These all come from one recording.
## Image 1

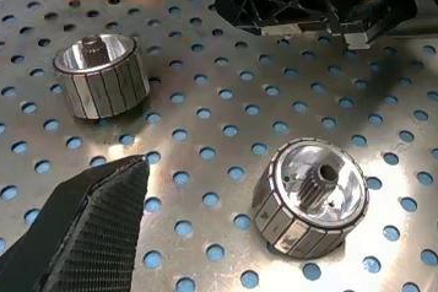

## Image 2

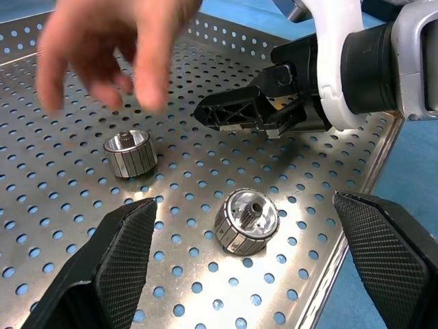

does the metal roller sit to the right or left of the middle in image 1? Left
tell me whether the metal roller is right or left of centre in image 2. Left
